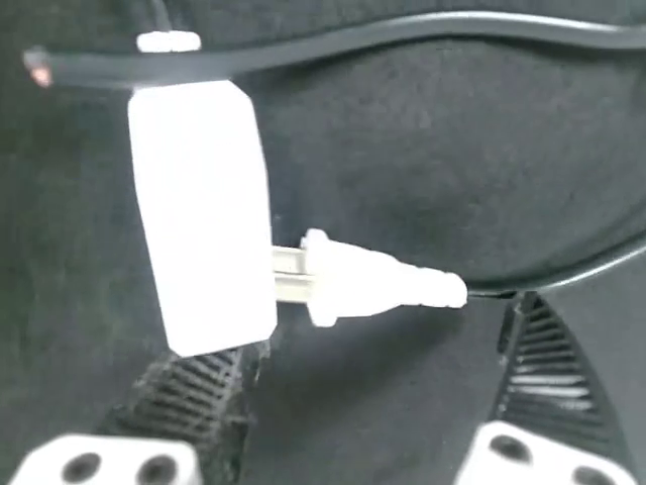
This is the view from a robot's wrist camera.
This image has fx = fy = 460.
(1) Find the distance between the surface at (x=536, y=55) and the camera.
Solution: 113 mm.
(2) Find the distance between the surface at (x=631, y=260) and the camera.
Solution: 143 mm.
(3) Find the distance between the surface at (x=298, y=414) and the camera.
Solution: 147 mm.
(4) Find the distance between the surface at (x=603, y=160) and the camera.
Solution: 130 mm.
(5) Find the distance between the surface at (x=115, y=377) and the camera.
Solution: 129 mm.
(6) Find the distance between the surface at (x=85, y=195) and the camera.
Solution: 106 mm.
